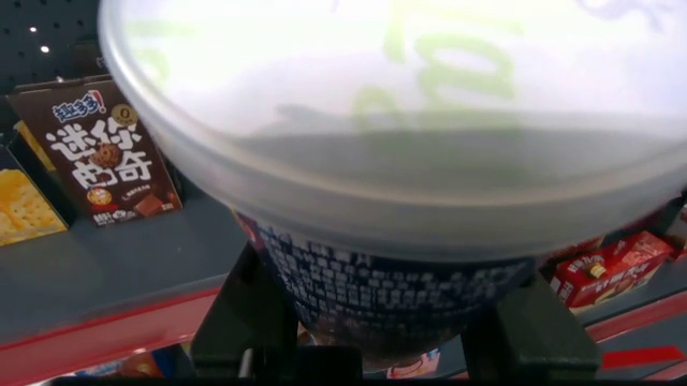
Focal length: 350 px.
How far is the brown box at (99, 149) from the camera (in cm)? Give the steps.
Real size ≈ 14.7 cm
Endpoints: (57, 83), (144, 217)
Size in pixels = sqrt((144 - 57)^2 + (217 - 83)^2) = 160 px
Depth = focal length * real size / size in pixels = 350 * 14.7 / 160 = 32.2 cm
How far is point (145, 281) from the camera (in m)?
0.316
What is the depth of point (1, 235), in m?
0.348
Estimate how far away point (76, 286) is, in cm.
31.3
